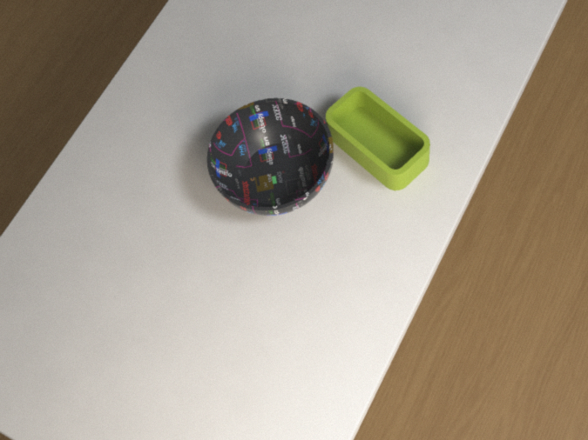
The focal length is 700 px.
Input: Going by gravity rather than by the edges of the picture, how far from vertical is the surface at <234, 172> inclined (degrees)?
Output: 44
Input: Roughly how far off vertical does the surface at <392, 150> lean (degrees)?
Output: 90
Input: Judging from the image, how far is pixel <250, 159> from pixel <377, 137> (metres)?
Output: 0.176
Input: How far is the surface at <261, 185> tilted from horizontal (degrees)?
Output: 0
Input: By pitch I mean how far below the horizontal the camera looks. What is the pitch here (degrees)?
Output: 64
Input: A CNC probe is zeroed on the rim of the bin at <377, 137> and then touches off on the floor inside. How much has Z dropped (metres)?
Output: 0.037
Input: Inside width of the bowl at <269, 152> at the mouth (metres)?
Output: 0.155
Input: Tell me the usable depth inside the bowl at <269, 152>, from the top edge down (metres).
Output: 0.059
